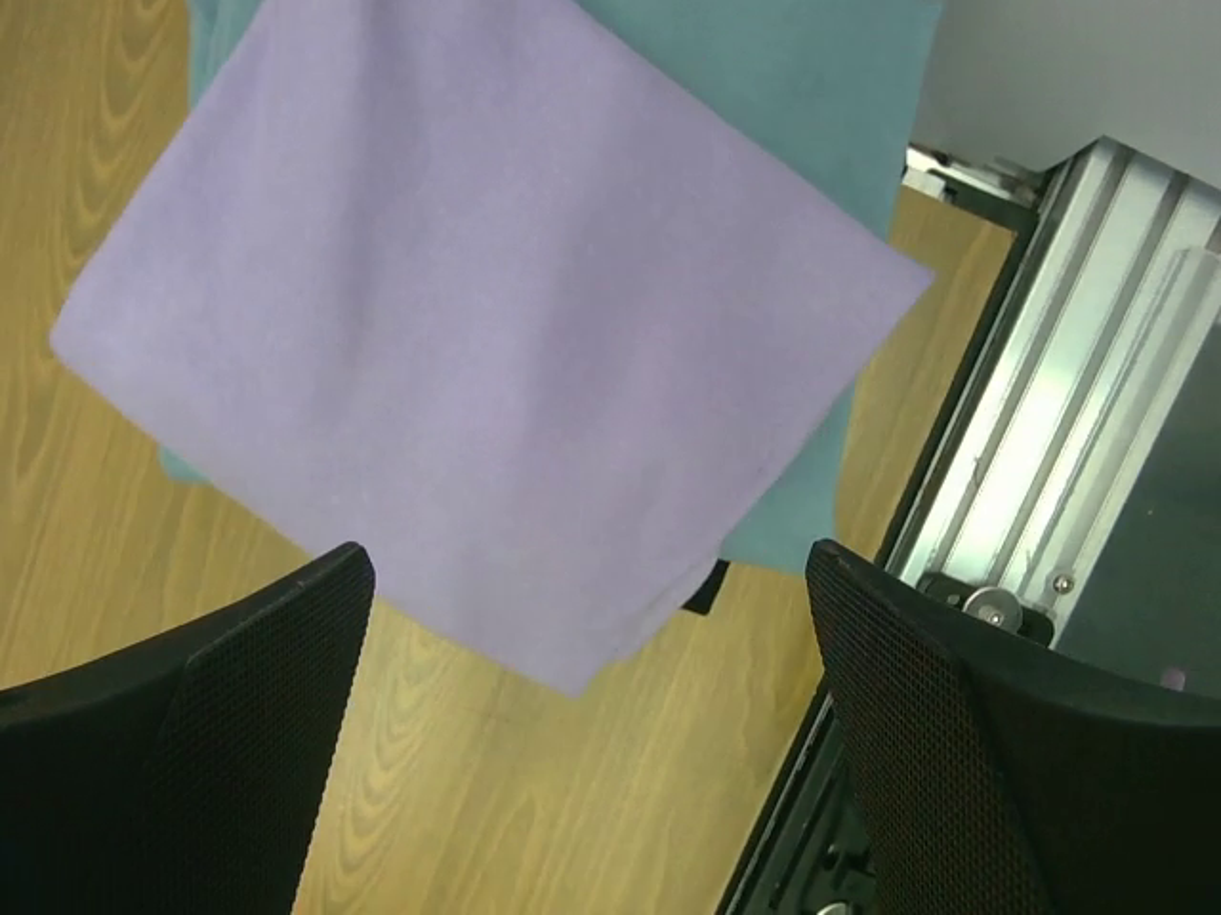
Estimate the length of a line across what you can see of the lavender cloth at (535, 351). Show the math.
Real span ≈ 23.6 cm
Edge pixels: (204, 99), (744, 510)
Apparent span = √((744 - 204)² + (510 - 99)²) = 679 px
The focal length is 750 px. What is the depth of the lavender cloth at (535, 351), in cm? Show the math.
Depth = focal length · real span / apparent span = 750 · 23.6 / 679 = 26.1 cm
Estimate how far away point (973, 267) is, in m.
0.355
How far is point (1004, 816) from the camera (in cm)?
7.5
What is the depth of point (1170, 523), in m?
0.371
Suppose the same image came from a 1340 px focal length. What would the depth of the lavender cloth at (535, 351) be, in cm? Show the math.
Depth = focal length · real span / apparent span = 1340 · 23.6 / 679 = 46.6 cm
